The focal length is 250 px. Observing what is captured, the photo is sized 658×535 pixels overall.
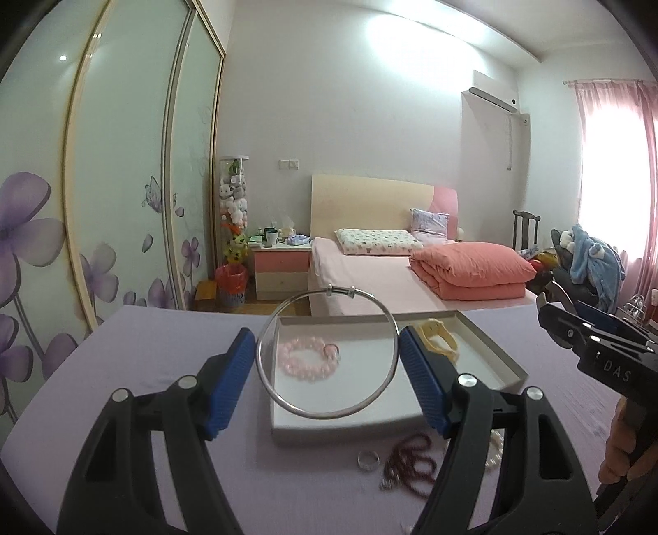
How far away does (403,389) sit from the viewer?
28.5cm

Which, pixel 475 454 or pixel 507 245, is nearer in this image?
pixel 475 454

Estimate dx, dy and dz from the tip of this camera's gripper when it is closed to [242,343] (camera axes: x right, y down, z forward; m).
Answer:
(-0.036, -0.004, -0.032)

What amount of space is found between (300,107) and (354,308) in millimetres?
1822

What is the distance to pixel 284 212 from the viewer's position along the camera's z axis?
7.182 ft

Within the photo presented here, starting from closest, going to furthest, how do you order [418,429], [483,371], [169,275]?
[418,429], [483,371], [169,275]

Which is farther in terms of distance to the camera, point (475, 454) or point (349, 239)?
point (349, 239)

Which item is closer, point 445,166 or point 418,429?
point 418,429

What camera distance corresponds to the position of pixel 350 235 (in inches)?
79.48

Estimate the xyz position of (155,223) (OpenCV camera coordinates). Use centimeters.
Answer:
(-93.8, -24.7, 112.5)

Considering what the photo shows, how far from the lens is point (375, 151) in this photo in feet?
6.952

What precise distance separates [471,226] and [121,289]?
3049mm

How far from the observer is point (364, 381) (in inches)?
11.79

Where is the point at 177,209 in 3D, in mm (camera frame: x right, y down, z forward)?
(-941, -371, 1345)

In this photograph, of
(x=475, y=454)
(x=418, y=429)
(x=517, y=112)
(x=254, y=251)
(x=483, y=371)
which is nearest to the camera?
(x=475, y=454)

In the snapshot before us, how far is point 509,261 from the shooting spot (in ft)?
3.942

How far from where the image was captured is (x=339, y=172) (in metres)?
2.143

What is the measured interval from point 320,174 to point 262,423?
2146mm

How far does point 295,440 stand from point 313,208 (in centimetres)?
206.5

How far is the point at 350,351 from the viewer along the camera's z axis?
0.361m

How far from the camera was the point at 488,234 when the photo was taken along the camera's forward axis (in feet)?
8.347

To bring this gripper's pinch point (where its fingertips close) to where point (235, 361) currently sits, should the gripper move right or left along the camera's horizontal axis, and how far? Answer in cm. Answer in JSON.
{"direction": "left", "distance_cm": 3.5}

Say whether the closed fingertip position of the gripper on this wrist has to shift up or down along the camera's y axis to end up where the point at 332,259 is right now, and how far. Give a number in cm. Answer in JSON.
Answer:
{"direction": "up", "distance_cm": 10.3}

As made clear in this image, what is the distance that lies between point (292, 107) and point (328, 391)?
227.5cm

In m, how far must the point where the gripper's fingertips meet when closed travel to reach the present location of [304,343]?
0.245

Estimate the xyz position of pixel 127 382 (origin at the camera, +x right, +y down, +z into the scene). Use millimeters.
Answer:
(-269, 153, 232)

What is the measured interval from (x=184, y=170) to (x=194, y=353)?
1.512 metres
